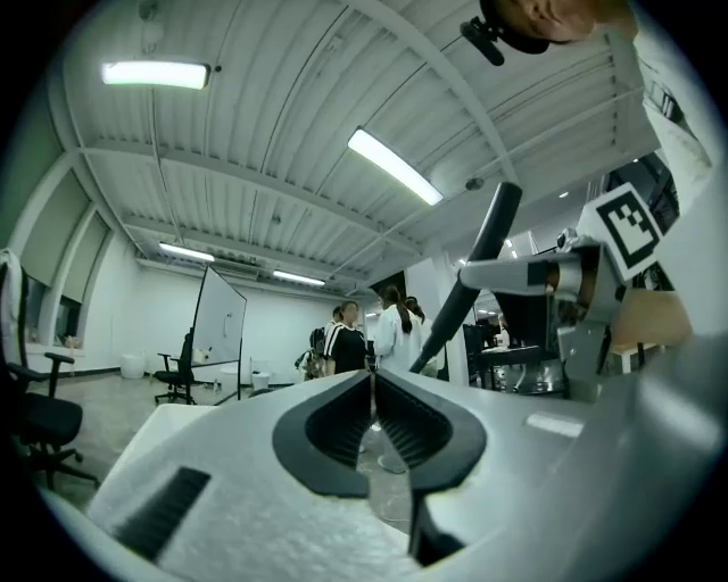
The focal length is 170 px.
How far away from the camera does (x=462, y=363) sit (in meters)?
2.27

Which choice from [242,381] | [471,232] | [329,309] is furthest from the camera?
[329,309]

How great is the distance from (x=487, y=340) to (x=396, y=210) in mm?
3780

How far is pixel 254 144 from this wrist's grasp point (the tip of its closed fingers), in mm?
2299

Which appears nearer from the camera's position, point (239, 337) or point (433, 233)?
point (239, 337)

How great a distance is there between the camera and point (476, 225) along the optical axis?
2.37 meters

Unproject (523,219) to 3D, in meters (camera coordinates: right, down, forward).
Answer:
(2.363, -1.048, 2.001)

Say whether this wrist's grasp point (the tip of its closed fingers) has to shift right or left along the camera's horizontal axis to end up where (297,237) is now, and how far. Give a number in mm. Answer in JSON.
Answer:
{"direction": "left", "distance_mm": 1293}

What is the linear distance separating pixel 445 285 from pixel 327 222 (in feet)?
7.24

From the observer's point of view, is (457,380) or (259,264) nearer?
(457,380)

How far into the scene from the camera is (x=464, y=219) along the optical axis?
8.271 ft

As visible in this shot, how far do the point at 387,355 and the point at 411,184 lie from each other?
165.7 centimetres

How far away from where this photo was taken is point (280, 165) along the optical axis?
1.58 m

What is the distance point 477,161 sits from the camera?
1559 millimetres

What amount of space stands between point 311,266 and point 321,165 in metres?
2.28

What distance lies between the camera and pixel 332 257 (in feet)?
11.93

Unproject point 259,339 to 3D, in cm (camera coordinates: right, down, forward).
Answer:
(-276.9, 129.8, 383.6)

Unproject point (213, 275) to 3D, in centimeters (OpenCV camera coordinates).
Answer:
(-150.1, -12.1, 132.0)

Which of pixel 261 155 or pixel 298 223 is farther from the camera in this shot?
pixel 298 223

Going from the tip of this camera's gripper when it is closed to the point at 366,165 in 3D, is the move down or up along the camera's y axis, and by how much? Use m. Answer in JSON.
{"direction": "up", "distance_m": 1.454}

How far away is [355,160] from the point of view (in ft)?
5.42

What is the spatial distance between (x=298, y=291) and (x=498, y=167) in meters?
4.94

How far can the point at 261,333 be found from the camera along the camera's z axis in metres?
3.89

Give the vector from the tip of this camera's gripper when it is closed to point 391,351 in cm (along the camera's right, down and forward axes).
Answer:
(16.8, 44.4, 117.9)

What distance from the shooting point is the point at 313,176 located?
179.4 centimetres

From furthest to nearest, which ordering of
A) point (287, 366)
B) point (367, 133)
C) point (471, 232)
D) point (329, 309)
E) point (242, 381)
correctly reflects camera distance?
point (329, 309), point (287, 366), point (242, 381), point (471, 232), point (367, 133)

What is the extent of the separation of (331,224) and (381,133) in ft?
5.20
